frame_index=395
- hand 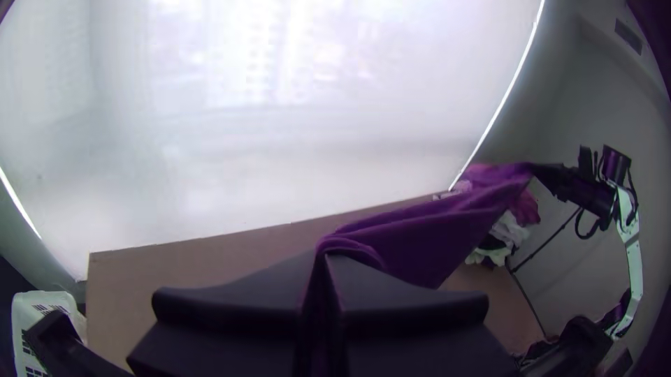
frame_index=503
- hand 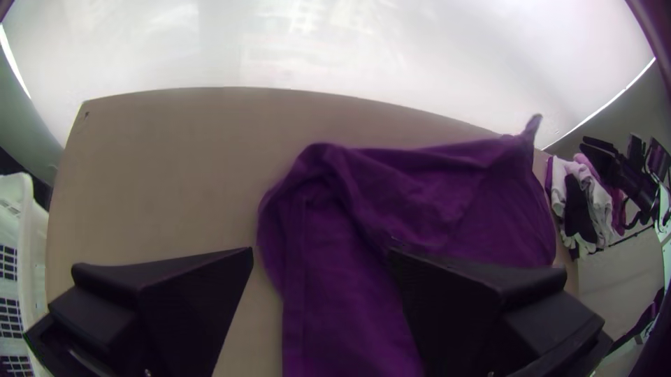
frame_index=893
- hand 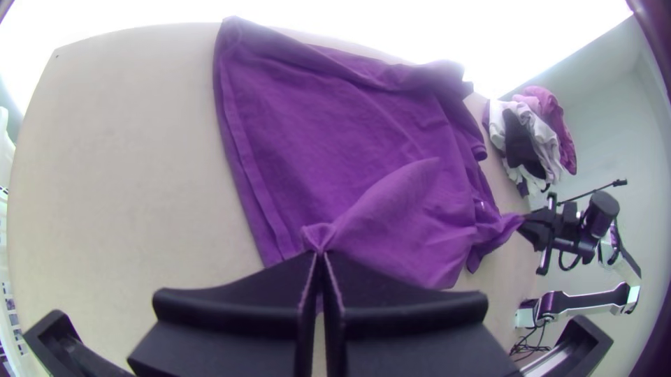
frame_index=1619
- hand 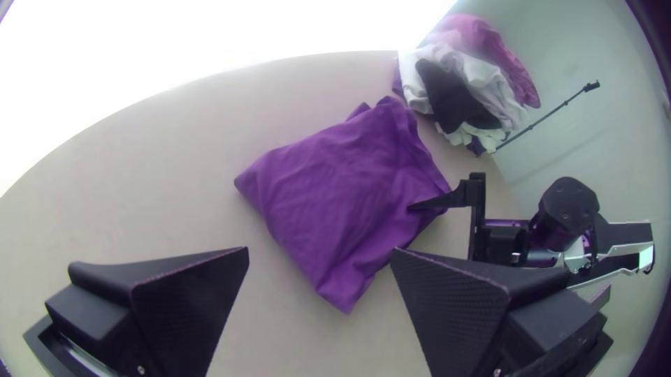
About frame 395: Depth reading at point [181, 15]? ~319 millimeters.
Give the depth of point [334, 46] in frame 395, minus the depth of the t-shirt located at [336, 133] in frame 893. 215 millimeters.
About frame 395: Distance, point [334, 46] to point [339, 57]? ~34 millimeters.
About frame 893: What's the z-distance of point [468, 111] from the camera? ~403 millimeters.
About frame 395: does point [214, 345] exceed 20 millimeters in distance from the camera Yep.
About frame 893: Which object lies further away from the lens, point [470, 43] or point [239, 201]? Point [470, 43].
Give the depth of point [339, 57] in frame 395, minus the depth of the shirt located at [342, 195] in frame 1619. 274 millimeters.
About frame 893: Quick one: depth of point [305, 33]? ~337 millimeters.
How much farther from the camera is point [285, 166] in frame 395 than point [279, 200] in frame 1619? 478 millimeters.
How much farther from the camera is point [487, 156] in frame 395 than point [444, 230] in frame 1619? 592 millimeters.
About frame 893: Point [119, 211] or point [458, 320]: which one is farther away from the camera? Point [119, 211].
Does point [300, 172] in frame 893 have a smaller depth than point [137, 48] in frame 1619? Yep.
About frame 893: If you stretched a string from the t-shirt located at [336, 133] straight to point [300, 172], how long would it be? ~77 millimeters.
